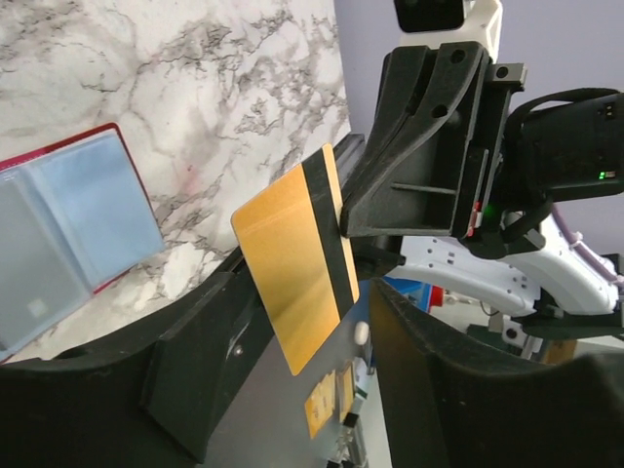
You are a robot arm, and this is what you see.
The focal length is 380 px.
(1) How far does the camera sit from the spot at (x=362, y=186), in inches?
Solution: 6.6in
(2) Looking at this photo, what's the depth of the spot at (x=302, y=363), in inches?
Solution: 6.5in
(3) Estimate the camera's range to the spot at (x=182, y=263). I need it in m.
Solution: 0.355m
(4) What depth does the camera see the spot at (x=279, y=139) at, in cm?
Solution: 49.1cm
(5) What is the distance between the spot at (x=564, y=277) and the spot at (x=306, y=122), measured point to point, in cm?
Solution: 37.8cm
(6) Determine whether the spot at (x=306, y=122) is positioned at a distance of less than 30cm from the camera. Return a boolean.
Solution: false
